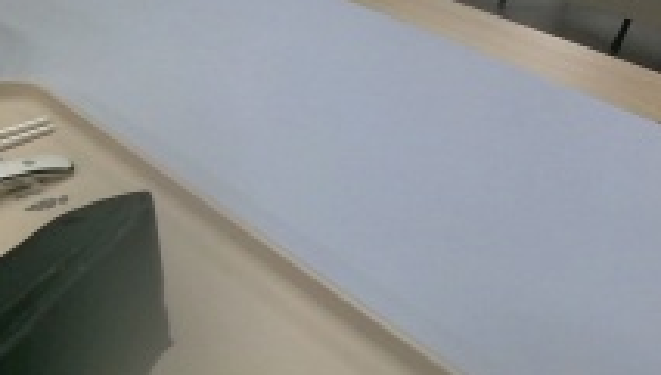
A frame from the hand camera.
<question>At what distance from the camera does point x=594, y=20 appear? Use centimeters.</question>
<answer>The range from the camera to point x=594, y=20 is 158 centimeters.</answer>
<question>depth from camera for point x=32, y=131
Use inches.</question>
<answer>Point x=32, y=131 is at a depth of 16 inches.</answer>
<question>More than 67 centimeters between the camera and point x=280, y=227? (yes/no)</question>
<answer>no</answer>
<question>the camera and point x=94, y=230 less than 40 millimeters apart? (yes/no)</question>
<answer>no</answer>
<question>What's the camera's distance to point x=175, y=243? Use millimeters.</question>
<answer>Point x=175, y=243 appears at a camera distance of 327 millimeters.</answer>
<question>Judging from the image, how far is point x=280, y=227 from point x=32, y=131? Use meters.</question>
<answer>The distance separating point x=280, y=227 and point x=32, y=131 is roughly 0.17 meters.</answer>
